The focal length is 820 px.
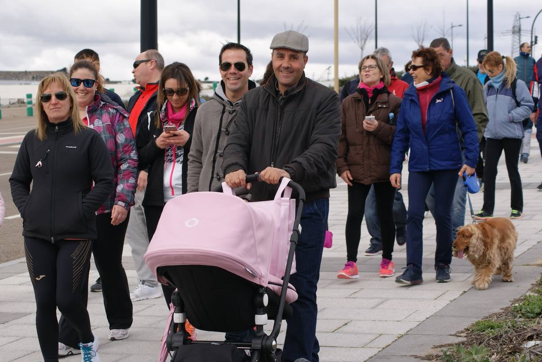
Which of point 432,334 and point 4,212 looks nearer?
point 432,334

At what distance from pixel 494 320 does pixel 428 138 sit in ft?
6.64

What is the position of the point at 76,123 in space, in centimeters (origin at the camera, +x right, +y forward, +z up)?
(-124, 527, 37)

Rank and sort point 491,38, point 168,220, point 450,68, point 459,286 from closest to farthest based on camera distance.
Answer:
1. point 168,220
2. point 459,286
3. point 450,68
4. point 491,38

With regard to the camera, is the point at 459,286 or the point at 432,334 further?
the point at 459,286

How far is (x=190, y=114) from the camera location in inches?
246

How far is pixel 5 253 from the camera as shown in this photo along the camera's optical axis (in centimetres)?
1013

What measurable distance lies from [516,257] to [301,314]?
13.9 ft

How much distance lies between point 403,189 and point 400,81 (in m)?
5.64

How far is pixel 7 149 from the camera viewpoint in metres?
23.7

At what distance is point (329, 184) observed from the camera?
4855 mm

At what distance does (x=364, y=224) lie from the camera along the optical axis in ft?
37.1

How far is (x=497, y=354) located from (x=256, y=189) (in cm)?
174

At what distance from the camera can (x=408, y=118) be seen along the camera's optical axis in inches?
292

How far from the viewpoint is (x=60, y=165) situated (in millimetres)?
5108

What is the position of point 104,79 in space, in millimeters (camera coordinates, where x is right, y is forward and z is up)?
(-1324, 6541, 804)

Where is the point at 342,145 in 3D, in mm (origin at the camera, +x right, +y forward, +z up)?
(693, 8012, 348)

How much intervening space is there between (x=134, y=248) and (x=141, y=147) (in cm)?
146

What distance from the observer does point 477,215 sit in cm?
1093

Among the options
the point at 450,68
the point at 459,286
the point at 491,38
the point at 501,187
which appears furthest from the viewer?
the point at 491,38

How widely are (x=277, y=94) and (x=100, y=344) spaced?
2.40 metres

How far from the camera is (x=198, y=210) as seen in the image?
3.84 m

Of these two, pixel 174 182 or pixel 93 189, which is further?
pixel 174 182
